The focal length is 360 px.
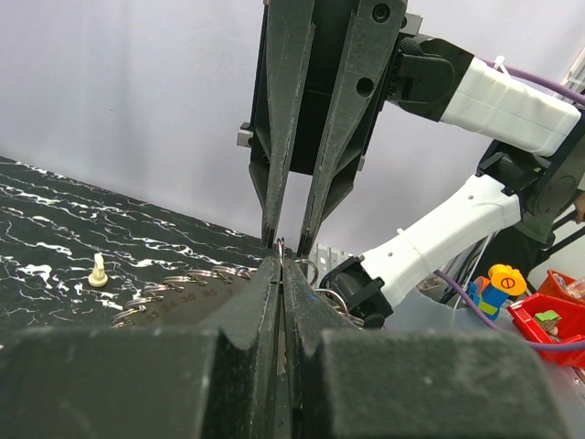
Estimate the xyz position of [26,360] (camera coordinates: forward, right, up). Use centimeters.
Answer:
(3.2, -2.3, -1.2)

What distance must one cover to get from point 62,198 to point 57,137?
0.150 metres

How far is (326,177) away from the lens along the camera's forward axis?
15.8 cm

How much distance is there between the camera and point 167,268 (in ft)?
1.870

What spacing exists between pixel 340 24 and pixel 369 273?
32.5 cm

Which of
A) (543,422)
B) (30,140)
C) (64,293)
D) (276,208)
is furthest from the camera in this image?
(30,140)

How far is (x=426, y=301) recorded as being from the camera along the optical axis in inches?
28.49

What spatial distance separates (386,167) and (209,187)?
346 mm

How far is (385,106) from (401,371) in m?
0.648

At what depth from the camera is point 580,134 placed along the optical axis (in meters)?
0.366

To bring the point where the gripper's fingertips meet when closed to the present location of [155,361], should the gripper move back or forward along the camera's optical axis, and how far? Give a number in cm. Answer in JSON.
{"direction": "back", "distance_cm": 11.7}

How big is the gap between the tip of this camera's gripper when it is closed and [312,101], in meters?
0.095

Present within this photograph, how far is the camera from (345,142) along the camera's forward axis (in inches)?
6.42

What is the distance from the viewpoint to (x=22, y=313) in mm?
423

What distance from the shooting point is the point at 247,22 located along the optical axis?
0.565 m

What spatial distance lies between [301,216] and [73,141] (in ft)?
1.563

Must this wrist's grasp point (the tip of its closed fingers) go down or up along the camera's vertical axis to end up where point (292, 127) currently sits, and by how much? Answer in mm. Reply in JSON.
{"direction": "up", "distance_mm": 61}

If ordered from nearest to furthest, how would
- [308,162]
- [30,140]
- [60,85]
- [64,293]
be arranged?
[308,162]
[64,293]
[60,85]
[30,140]

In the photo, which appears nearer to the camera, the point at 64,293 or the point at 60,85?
the point at 64,293

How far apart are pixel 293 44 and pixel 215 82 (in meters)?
0.496

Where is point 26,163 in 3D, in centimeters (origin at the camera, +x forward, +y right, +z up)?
(72.8, -53.5, 12.2)

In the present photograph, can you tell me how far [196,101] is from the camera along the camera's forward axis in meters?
0.636

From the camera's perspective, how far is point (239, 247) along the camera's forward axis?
2.245ft

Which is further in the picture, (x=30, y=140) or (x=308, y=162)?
(x=30, y=140)

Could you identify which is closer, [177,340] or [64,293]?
[177,340]

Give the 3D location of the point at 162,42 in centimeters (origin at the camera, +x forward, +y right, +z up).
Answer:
(59.4, -20.7, 30.1)

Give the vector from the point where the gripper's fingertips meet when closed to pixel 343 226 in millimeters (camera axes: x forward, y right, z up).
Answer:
(600, 122, 10)
